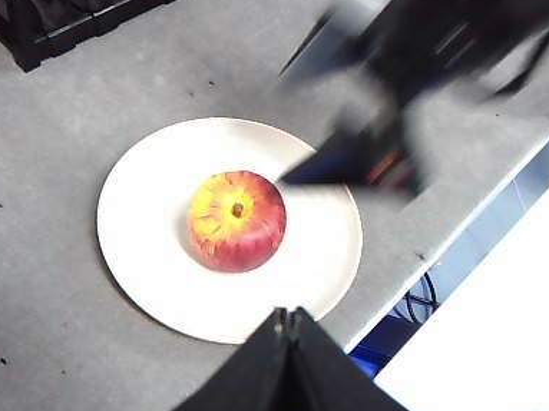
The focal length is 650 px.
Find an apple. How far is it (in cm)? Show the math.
Position in the image: (238, 216)
Opposite edges: (237, 171), (237, 271)
Apparent size = 271 - 171 = 100 px
Actual size: about 7.3 cm
Depth = focal length * actual size / apparent size = 650 * 7.3 / 100 = 47.5 cm
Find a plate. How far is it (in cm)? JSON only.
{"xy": [215, 307], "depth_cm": 46.2}
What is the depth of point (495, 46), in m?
0.29
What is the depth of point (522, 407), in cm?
47.2
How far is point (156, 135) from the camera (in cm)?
52.9
